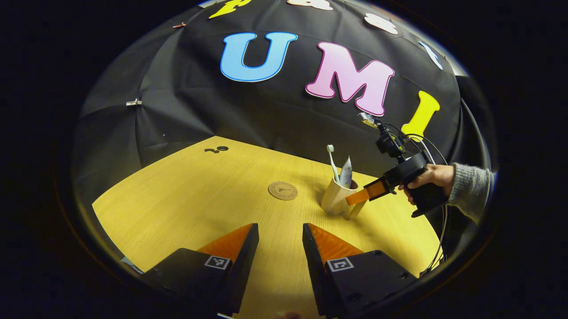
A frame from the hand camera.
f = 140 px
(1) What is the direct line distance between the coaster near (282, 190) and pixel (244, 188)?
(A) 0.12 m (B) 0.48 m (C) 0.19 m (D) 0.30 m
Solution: A
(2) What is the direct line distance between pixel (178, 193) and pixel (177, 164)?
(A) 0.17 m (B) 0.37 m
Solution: A
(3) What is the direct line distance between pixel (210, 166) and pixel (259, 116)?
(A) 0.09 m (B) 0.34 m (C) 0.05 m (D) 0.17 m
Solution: B
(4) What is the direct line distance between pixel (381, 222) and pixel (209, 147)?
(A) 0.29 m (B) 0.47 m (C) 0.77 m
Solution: C
